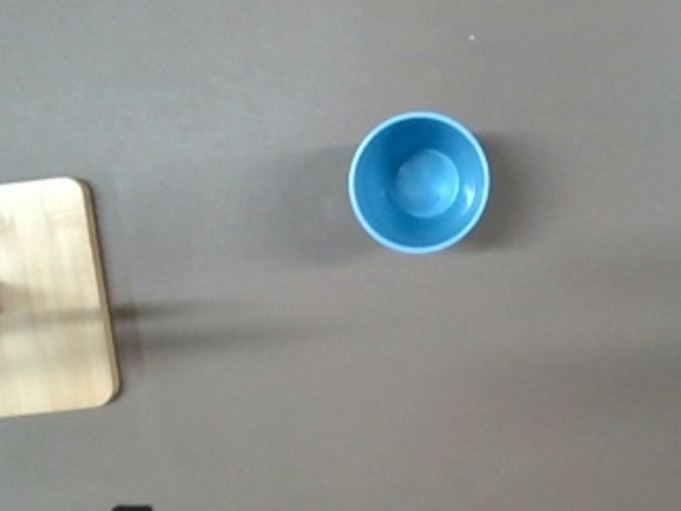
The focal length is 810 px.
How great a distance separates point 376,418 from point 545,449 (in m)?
0.120

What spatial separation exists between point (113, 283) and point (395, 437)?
0.734ft

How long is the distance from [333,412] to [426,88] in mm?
234

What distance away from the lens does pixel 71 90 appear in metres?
0.575

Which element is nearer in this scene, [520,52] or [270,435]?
[520,52]

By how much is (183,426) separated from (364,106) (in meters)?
0.257

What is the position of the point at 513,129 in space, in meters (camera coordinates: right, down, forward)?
(0.118, -0.086, 0.539)

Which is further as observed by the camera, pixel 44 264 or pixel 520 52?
pixel 44 264

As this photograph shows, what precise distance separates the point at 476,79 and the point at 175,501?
14.32 inches

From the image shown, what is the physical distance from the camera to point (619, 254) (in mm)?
536

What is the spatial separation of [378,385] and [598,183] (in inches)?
8.13

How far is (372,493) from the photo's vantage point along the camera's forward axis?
1.875ft

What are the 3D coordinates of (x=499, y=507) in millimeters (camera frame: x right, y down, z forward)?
(113, 179, 561)

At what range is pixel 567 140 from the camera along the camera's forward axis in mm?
534

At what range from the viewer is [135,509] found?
0.160 m

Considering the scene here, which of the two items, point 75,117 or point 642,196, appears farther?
point 75,117

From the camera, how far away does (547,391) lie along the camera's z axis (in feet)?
1.803

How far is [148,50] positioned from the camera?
566 millimetres

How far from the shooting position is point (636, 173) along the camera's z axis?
530mm

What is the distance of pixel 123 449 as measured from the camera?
592mm

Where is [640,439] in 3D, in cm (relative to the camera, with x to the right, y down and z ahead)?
(21.1, 12.9, 54.4)
